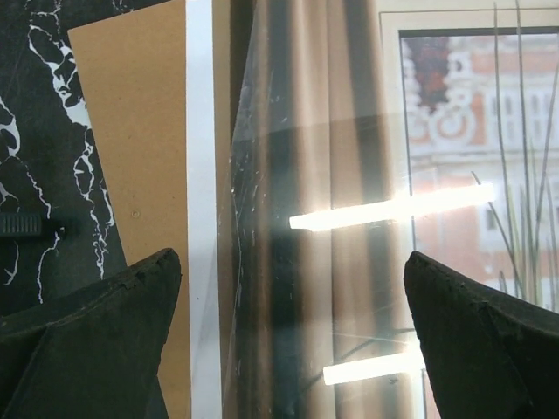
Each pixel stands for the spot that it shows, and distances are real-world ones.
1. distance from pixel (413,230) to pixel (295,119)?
~96 mm.
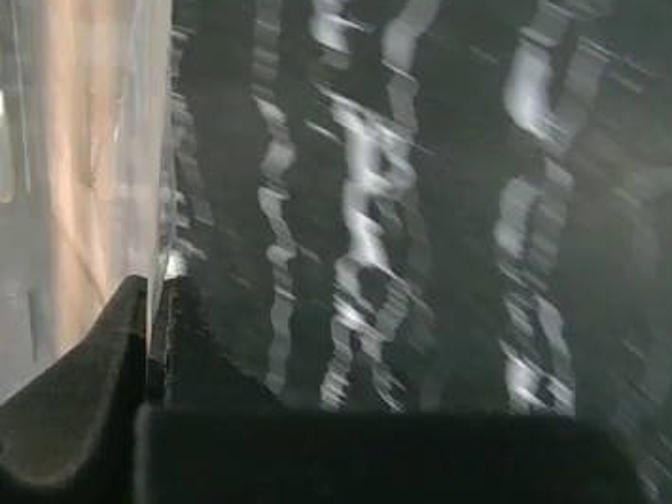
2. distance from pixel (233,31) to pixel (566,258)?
~139 mm.
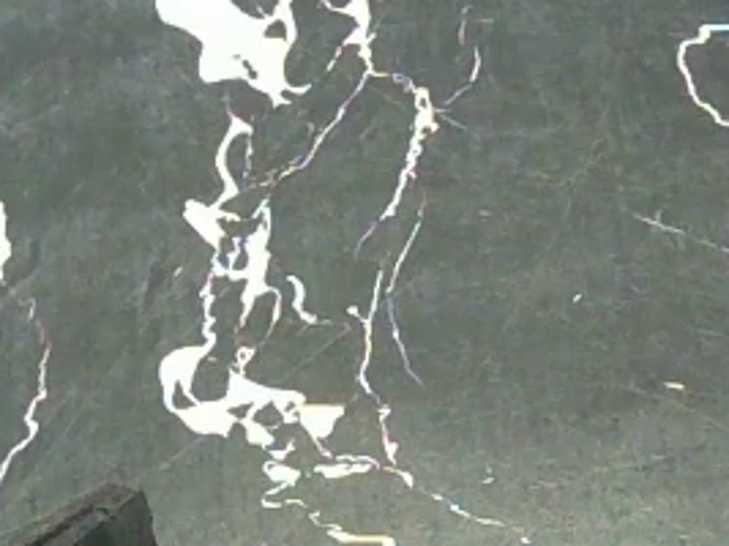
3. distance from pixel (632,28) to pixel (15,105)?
~114 mm.
